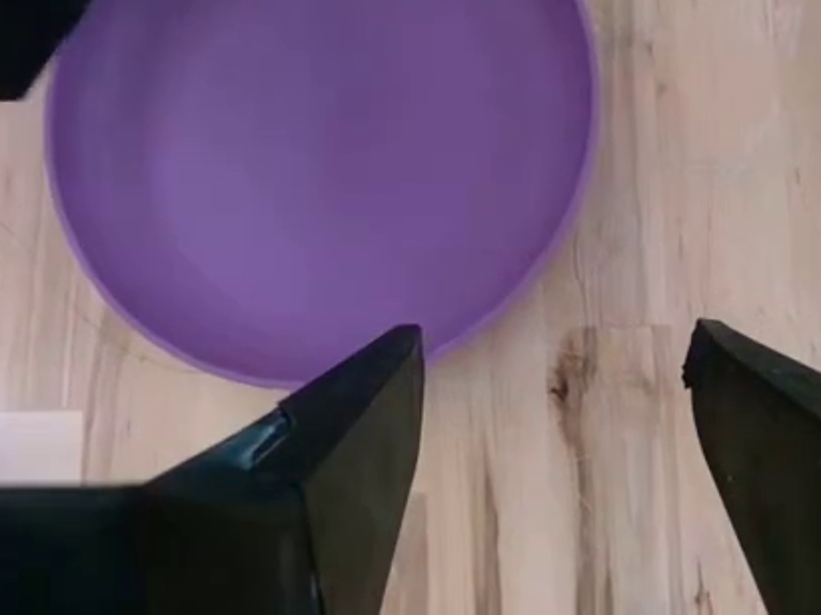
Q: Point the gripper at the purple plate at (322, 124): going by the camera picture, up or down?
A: Head up to aim at the purple plate at (322, 124).
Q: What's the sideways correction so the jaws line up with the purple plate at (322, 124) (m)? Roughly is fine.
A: Around 0.08 metres left.
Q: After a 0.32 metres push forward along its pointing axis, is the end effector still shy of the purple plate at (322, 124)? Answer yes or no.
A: No.
